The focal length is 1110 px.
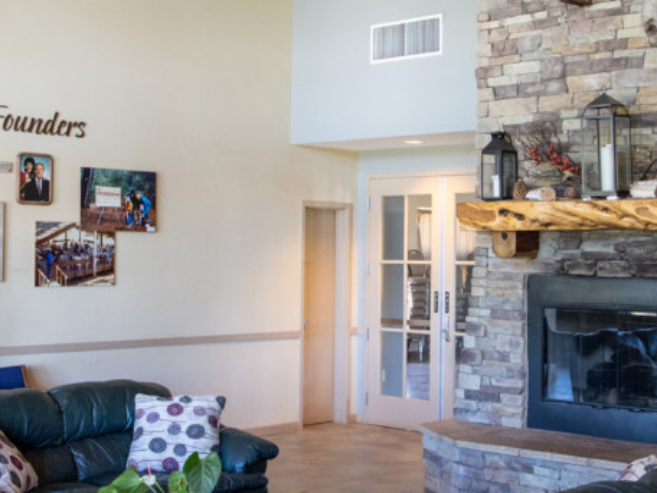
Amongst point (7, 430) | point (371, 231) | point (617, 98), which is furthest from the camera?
point (371, 231)

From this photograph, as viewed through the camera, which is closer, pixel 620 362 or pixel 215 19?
pixel 620 362

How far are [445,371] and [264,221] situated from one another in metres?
2.03

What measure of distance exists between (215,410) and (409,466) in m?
2.52

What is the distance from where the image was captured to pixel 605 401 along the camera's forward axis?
7.07 metres

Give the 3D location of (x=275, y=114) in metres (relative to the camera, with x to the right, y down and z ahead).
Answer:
(-0.46, -1.15, 9.62)

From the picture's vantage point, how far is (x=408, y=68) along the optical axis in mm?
8850

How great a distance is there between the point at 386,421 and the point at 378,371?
457mm

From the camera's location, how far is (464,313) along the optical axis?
954cm

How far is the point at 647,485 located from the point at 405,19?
604 centimetres

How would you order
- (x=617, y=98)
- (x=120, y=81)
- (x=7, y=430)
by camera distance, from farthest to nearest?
(x=120, y=81) > (x=617, y=98) > (x=7, y=430)

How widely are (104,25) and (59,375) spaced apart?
2.64 m

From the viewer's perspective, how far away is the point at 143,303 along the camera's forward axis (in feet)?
28.3

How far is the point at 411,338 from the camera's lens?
9.90 meters

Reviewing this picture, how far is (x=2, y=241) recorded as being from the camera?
306 inches

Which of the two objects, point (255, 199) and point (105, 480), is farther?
point (255, 199)

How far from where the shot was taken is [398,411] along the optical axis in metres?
9.97

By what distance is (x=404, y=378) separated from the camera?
9.95 metres

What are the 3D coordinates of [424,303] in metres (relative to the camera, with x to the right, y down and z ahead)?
(0.85, 0.50, 9.83)

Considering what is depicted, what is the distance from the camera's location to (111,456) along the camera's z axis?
243 inches

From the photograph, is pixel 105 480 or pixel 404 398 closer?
pixel 105 480

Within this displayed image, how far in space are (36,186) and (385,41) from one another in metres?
3.04

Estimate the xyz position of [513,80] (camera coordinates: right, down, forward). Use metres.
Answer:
(1.23, -1.11, 7.37)
